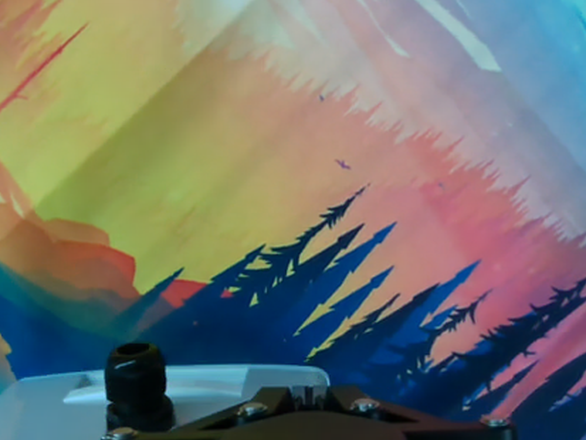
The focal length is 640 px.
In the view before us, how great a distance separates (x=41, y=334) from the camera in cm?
34.6

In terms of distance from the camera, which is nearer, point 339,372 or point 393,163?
point 393,163

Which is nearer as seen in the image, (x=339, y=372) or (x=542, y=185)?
(x=542, y=185)

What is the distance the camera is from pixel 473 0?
0.307 meters

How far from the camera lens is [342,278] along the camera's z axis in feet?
1.100

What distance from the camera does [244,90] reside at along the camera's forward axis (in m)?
0.318

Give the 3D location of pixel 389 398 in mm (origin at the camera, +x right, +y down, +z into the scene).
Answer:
(53, 97, 347)

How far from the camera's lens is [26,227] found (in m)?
0.334

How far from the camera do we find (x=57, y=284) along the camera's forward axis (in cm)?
34.0

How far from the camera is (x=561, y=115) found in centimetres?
31.5

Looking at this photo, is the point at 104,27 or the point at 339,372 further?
the point at 339,372

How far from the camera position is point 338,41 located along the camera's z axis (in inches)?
12.31

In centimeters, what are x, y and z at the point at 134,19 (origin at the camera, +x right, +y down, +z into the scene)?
(-7.6, -9.6, 31.2)

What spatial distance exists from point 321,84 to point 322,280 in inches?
3.95

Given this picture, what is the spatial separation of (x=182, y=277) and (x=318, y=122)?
108 mm

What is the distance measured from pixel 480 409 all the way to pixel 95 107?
256 mm

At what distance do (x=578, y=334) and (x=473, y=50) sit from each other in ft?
0.519

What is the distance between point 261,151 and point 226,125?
0.022 metres

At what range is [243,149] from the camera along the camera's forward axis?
0.324 meters

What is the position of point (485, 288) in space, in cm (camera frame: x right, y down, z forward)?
(10.1, 3.6, 33.2)
